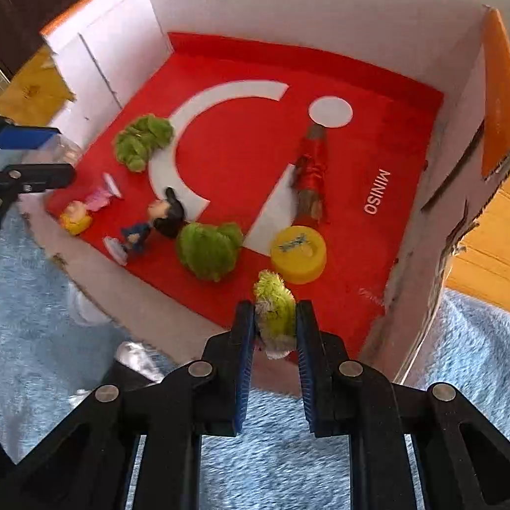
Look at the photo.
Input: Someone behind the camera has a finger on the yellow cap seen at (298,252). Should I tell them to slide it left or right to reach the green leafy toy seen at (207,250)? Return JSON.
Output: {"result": "left"}
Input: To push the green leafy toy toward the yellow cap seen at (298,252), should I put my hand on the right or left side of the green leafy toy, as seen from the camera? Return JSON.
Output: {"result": "left"}
